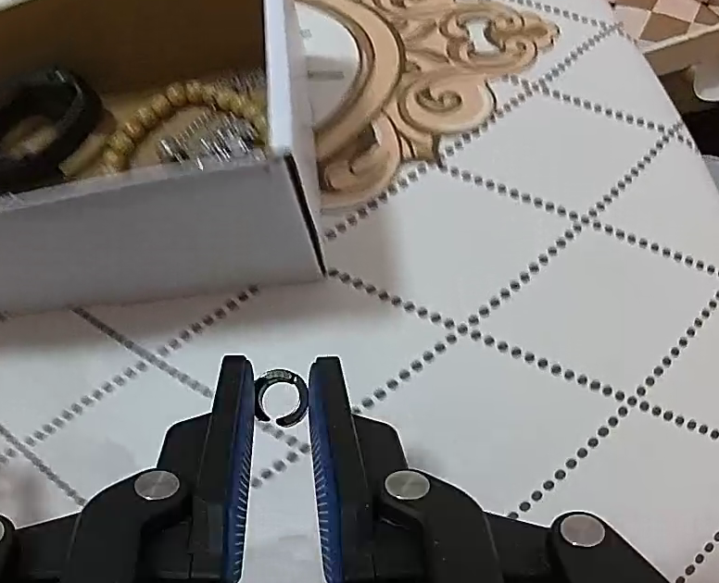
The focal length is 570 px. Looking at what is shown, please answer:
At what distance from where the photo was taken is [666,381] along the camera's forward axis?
0.564ft

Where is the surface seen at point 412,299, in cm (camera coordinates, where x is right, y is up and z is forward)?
(1.8, -0.3, 19.4)

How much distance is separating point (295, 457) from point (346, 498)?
4.07 inches

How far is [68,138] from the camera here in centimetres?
21.9

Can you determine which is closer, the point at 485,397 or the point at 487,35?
the point at 485,397

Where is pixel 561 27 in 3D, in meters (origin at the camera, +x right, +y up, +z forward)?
(0.102, 0.124, 0.244)

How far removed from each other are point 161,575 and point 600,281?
17.1 cm

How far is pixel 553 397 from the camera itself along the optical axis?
0.175 meters

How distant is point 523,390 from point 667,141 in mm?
125

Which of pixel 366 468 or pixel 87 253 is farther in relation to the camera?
pixel 87 253

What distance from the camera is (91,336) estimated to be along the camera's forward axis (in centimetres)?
19.8

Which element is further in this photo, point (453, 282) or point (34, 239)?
point (453, 282)

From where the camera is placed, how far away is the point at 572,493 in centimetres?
16.1

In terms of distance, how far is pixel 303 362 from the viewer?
188 millimetres

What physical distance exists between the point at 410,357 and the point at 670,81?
0.551 m

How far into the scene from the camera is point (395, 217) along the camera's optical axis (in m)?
0.208

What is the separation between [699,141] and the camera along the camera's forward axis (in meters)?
0.670
